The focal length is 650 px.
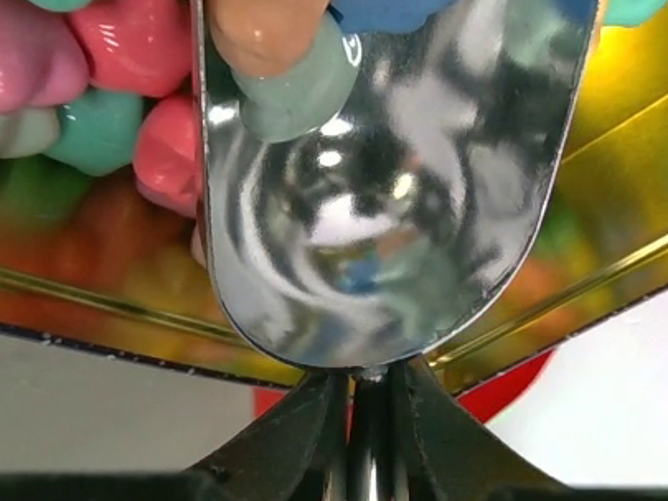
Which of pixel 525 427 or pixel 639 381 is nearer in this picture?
pixel 639 381

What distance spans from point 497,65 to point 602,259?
0.261 ft

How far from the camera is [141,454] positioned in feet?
0.934

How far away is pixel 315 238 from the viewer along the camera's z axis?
11.4cm

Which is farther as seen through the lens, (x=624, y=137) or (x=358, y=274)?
(x=624, y=137)

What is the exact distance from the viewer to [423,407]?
0.324ft

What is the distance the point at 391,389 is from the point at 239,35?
0.207 feet

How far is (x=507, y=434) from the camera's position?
0.673 metres

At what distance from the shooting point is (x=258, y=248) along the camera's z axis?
0.110m

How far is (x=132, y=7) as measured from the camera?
11.0 centimetres

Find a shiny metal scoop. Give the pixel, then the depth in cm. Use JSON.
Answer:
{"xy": [390, 178], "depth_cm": 11.5}

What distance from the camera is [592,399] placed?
0.558 meters

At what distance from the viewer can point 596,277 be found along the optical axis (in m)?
0.166

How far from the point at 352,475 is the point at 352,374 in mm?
18

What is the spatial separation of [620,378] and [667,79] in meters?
0.422

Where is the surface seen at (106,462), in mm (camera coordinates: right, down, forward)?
(-93, 87, 270)

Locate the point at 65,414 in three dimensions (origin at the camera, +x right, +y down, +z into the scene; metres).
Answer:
(-0.093, 0.057, 0.231)

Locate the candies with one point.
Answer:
[28, 20]

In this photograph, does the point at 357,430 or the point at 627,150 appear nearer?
the point at 357,430
